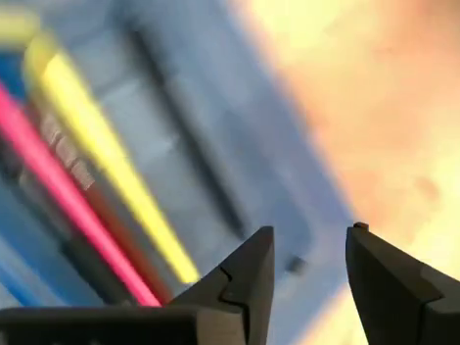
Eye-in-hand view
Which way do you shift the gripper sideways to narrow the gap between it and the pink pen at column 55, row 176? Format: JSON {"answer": "left"}
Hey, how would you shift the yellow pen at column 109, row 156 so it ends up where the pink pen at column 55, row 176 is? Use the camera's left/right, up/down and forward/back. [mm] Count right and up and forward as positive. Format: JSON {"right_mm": -17, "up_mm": -10, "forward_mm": -11}
